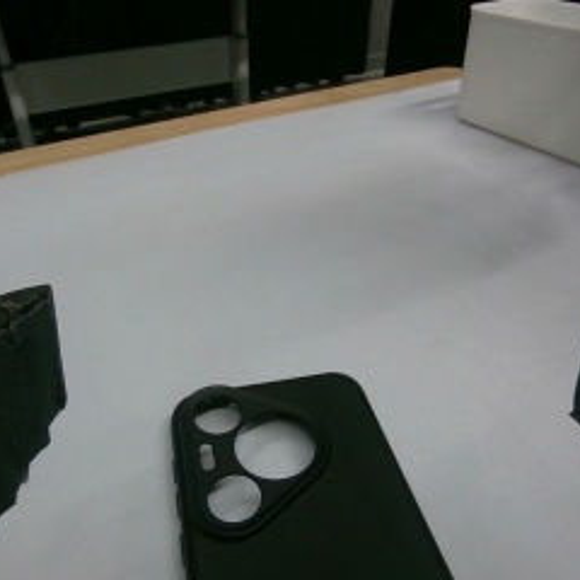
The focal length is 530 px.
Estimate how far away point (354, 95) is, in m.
0.60
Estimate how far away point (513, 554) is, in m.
0.17
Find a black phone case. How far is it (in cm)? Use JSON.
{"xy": [337, 525], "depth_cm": 16.5}
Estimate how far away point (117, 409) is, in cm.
21.4
